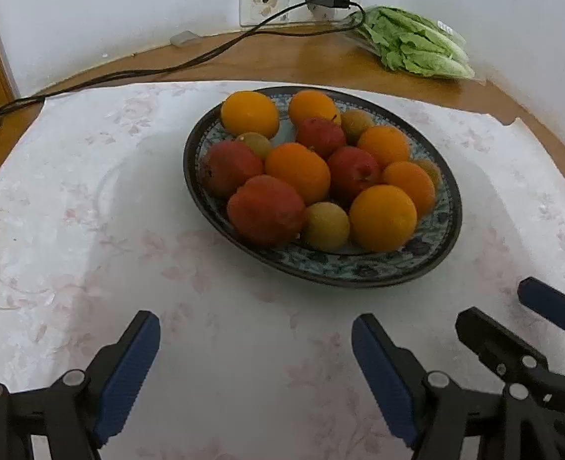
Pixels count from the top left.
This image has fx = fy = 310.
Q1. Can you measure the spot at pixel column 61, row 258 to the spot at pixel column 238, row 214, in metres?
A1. 0.101 m.

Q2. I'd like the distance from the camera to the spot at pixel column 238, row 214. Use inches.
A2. 5.0 in.

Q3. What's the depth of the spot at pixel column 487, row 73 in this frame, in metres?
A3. 0.462 m.

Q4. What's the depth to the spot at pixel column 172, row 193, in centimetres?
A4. 16.9 cm.

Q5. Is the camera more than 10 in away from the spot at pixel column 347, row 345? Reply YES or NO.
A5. NO.

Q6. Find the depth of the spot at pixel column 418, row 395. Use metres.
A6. 0.067 m.

